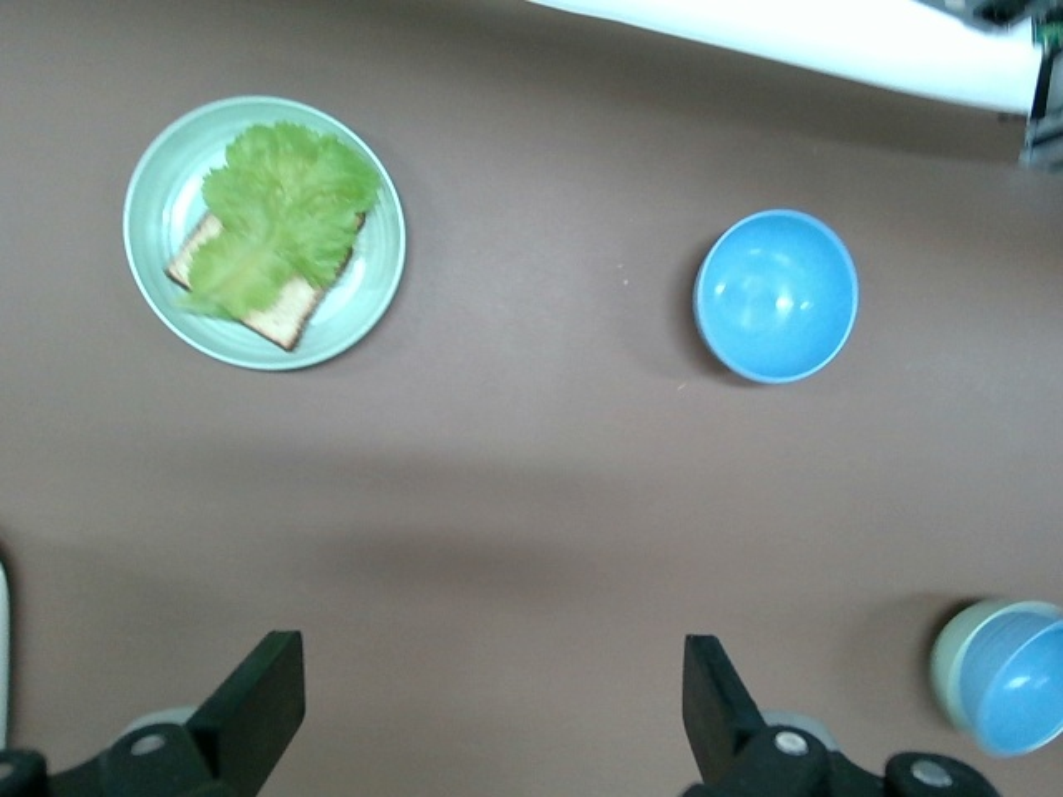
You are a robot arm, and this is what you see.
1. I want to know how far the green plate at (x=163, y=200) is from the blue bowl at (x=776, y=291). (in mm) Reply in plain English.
The direct distance between the green plate at (x=163, y=200) and the blue bowl at (x=776, y=291) works out to 493 mm.
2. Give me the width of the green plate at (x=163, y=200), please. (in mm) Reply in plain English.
The physical width of the green plate at (x=163, y=200) comes out to 203 mm.
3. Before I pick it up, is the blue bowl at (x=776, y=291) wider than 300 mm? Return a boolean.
false
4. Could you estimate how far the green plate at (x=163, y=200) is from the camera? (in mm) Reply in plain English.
The green plate at (x=163, y=200) lies at roughly 477 mm from the camera.
